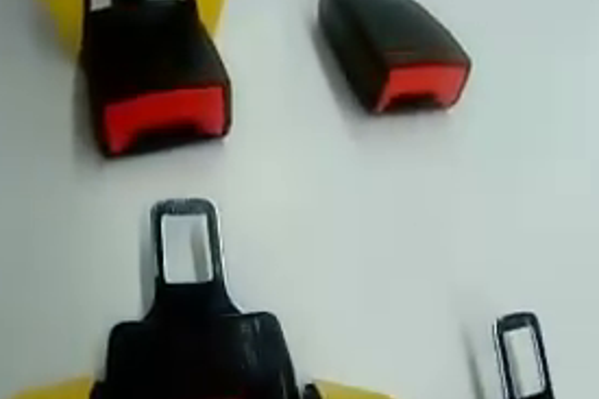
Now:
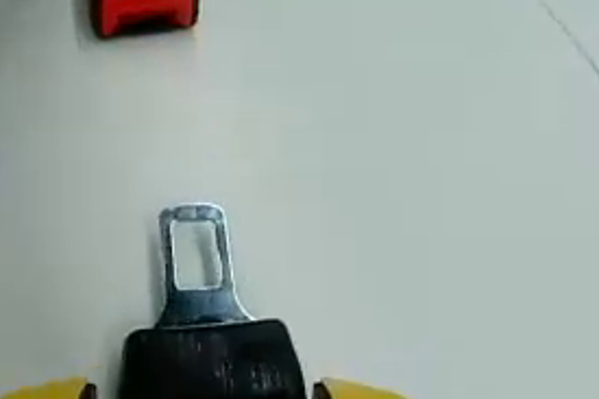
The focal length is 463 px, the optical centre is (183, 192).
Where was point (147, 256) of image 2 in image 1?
[463, 372]
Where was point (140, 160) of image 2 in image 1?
[440, 267]
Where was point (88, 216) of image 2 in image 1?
[407, 334]
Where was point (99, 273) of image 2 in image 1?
[426, 396]
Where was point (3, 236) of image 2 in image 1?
[323, 363]
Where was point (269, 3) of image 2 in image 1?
[489, 84]
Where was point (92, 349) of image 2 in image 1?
out of view
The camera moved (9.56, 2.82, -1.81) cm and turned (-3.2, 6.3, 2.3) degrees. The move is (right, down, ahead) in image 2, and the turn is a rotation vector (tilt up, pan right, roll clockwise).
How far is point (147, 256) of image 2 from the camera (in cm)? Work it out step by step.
Match in image 1: (463, 372)
Lens distortion: too large to triangulate
Estimated depth ≈ 15.9 cm
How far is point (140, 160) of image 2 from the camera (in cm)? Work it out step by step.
Match in image 1: (440, 267)
Lens distortion: too large to triangulate
Estimated depth ≈ 17.9 cm
